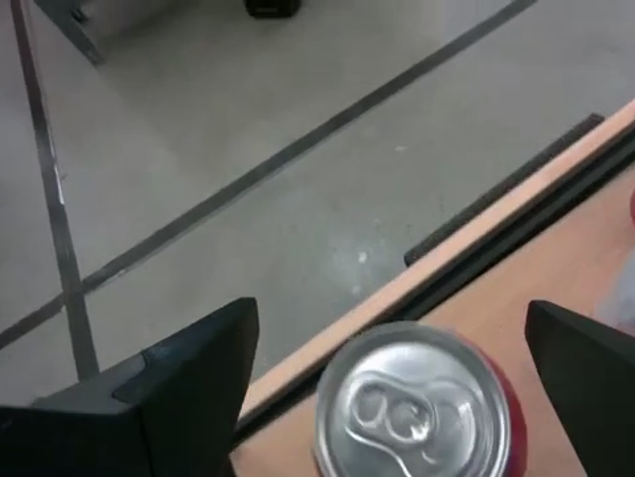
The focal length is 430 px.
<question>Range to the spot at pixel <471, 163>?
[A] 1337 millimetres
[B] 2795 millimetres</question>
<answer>[A]</answer>
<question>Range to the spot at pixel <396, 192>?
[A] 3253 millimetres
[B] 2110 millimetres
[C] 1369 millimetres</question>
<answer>[C]</answer>
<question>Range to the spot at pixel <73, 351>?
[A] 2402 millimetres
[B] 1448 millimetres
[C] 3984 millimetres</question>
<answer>[B]</answer>
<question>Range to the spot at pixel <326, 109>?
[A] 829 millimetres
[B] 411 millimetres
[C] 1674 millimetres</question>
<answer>[C]</answer>
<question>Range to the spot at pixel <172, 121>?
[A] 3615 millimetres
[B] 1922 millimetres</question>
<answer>[B]</answer>
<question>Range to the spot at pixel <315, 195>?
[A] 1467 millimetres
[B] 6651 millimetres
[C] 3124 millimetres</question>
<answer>[A]</answer>
